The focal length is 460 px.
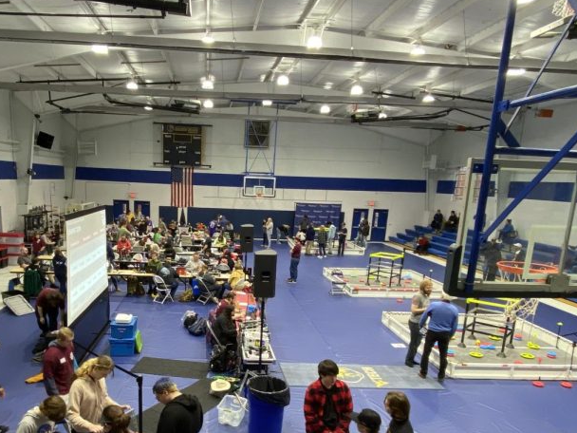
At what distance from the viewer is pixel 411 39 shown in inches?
509

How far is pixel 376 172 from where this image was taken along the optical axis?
27.1 meters

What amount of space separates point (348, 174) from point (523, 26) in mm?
15120

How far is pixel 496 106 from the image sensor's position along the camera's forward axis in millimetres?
3811

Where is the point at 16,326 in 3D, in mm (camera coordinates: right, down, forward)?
(-5964, 2390, 9113)

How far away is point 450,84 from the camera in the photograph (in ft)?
58.5

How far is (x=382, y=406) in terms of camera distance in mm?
6692

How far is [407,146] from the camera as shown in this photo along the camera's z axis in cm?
2758

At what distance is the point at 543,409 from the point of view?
7302 millimetres

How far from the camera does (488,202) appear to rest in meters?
3.99

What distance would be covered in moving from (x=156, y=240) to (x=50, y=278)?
22.1 feet

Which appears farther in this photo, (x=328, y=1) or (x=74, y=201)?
(x=74, y=201)

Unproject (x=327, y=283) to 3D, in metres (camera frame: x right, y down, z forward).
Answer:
(1.23, 2.35, 15.62)

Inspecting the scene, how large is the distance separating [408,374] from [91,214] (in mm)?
6278

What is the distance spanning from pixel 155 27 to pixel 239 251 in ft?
26.2

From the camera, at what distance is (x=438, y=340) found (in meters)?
8.00

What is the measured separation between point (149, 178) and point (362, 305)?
16.1 metres

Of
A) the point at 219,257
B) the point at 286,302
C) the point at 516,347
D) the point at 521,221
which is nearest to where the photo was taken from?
the point at 521,221

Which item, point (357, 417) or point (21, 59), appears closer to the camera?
point (357, 417)

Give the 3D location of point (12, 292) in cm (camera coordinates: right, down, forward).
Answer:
(-721, 199, 1098)

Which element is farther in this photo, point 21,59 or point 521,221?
point 21,59

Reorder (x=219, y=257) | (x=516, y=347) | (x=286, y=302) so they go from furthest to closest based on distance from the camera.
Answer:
(x=219, y=257)
(x=286, y=302)
(x=516, y=347)

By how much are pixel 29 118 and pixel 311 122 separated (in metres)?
13.9
